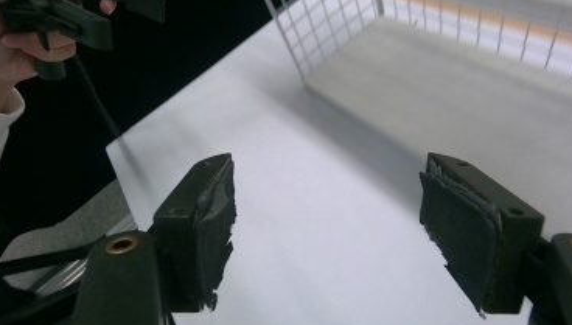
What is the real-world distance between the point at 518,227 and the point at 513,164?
0.278 m

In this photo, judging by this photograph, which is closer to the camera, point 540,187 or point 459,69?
point 540,187

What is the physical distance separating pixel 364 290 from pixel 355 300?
0.012m

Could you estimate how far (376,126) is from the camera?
1.243ft

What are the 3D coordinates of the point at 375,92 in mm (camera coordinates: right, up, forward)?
(109, 85, 404)

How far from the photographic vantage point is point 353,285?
0.302m

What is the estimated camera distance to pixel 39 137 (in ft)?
3.934

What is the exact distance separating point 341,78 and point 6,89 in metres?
0.363

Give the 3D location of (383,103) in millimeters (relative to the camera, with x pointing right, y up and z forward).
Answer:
(114, 69, 391)

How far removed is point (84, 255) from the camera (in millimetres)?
1476

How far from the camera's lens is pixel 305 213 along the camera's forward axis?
36.2cm

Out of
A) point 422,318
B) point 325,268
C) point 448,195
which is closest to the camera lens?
point 448,195

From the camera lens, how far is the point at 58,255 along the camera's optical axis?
1420 millimetres

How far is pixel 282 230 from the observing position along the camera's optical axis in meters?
0.361

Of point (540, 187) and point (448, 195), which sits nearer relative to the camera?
point (448, 195)

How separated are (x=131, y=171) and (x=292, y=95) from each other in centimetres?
26.9

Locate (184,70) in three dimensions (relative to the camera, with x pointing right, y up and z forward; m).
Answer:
(-0.351, 0.318, 1.180)

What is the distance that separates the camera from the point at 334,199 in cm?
35.8

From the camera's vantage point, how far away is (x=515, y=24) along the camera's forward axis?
370 mm

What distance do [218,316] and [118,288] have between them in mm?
311

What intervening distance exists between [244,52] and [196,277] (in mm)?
556

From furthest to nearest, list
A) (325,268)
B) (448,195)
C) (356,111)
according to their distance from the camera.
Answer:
(356,111), (325,268), (448,195)

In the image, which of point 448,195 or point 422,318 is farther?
point 422,318
